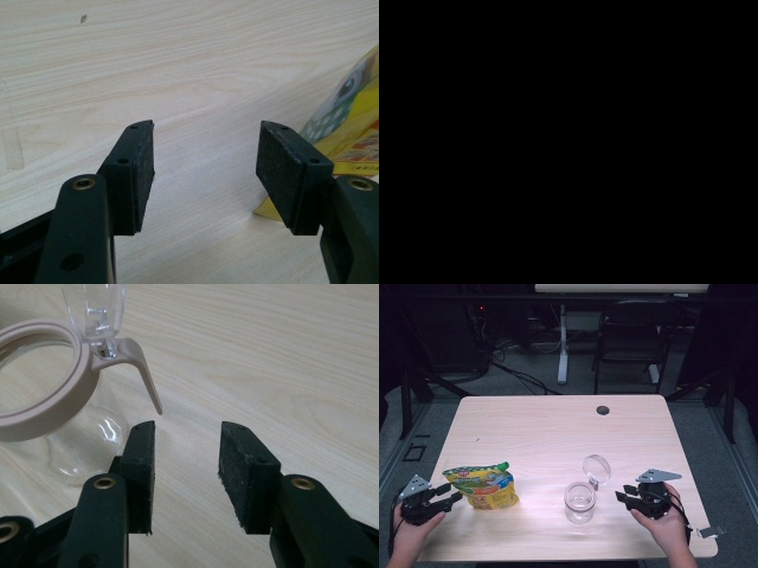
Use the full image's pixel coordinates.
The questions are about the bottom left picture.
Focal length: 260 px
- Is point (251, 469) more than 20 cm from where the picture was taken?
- no
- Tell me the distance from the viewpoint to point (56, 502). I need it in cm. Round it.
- 19 cm
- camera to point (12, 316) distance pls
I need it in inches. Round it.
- 12 in
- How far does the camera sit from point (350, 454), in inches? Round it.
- 8 in
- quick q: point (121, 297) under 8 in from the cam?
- yes
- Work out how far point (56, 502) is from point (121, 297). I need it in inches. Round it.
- 6 in
